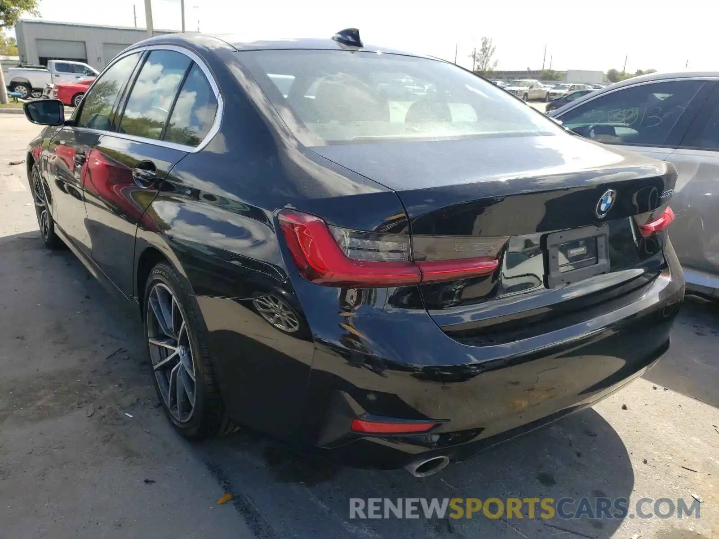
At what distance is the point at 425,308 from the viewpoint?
65.1 inches

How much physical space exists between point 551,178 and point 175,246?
4.64 ft

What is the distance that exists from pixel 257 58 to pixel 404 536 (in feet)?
6.41

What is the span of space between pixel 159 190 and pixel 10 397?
140cm

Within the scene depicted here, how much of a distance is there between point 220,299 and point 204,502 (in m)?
0.80

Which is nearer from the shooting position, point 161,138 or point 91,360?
point 161,138

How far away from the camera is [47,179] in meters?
4.21

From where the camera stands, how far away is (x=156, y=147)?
8.43 feet

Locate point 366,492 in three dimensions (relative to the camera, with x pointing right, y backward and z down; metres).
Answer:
(0.03, -2.27, 0.88)

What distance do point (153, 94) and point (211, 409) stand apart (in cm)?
161

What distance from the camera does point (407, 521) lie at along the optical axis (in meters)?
2.14

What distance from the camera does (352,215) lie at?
1624 mm

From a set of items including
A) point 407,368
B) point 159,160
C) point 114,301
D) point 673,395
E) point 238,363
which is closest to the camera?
point 407,368

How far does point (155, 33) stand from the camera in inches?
1548

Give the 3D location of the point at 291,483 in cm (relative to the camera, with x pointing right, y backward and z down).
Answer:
(-27, -230, 85)

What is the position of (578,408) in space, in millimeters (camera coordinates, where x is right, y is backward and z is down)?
(781, -2055, 498)

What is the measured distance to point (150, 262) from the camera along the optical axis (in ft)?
8.61

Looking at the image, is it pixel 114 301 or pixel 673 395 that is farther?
pixel 114 301

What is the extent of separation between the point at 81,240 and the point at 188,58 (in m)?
1.62

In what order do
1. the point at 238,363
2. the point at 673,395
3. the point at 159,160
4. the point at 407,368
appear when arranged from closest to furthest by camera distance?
the point at 407,368 < the point at 238,363 < the point at 159,160 < the point at 673,395

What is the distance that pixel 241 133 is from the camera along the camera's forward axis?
6.81ft

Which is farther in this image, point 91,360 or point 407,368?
point 91,360

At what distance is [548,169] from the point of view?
6.16 ft
